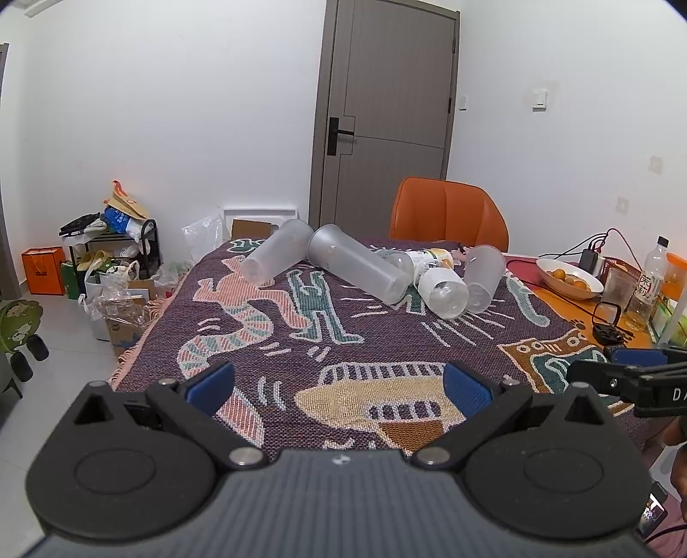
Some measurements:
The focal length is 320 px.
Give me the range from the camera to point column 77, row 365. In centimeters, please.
approximately 114.7 centimeters
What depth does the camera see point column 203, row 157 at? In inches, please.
approximately 63.9 inches
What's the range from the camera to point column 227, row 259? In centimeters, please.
approximately 60.2 centimeters
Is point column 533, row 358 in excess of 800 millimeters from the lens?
no
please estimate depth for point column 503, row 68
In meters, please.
approximately 1.161 meters
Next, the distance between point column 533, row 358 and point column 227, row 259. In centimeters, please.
approximately 56.0 centimeters
